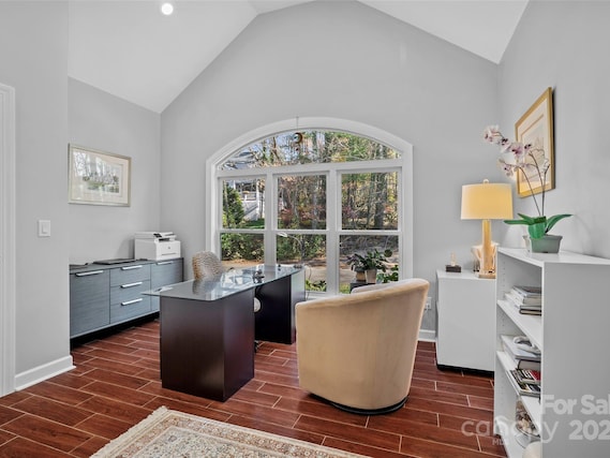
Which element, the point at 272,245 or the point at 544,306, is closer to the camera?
the point at 544,306

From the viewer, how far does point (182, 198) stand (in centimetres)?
466

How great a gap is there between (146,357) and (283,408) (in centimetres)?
154

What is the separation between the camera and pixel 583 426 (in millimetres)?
1140

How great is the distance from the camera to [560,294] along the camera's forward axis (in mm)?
1156

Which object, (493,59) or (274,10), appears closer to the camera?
(493,59)

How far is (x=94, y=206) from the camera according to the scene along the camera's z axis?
12.9 ft

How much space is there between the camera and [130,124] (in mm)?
4354

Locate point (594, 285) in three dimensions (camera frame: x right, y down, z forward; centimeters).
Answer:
(97, 19, 114)

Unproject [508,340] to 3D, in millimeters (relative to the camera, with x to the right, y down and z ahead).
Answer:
(1075, 589, 1805)

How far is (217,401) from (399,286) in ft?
4.66

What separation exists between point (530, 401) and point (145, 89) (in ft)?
15.8

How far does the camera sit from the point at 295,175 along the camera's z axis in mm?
4235

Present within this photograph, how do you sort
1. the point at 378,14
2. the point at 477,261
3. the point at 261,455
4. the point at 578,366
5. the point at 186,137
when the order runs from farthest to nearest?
1. the point at 186,137
2. the point at 378,14
3. the point at 477,261
4. the point at 261,455
5. the point at 578,366

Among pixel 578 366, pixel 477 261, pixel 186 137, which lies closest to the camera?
pixel 578 366

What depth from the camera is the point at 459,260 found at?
3.42 m

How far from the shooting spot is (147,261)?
4.08 m

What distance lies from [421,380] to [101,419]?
219cm

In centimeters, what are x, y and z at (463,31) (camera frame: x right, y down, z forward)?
(144, -179, 310)

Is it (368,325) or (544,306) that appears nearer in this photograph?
(544,306)

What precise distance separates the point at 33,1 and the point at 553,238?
3639mm

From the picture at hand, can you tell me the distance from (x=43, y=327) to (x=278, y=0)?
403 centimetres

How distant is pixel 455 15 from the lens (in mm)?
2959
